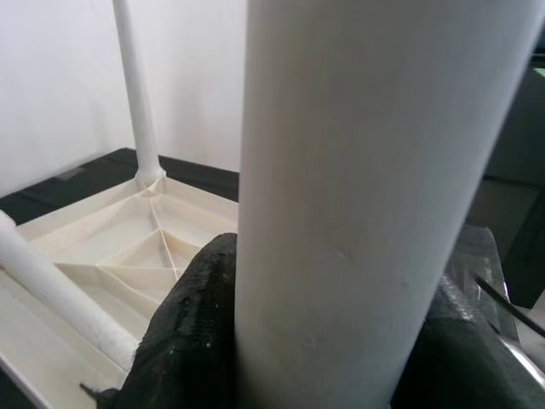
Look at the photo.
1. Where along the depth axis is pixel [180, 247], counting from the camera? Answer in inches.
around 17.1in
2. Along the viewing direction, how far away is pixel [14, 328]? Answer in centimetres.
around 31.4cm
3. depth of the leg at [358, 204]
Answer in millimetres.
around 57mm
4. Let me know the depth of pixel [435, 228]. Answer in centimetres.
around 6.1cm
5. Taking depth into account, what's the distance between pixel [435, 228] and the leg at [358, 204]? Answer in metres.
around 0.015m
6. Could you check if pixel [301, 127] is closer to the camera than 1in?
nope
